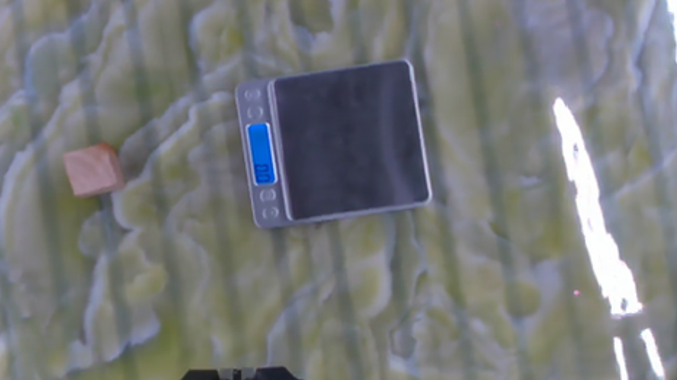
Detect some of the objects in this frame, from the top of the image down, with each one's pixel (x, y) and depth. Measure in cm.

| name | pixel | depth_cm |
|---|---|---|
| silver digital scale | [318, 147] | 46.4 |
| wooden block | [92, 170] | 44.5 |

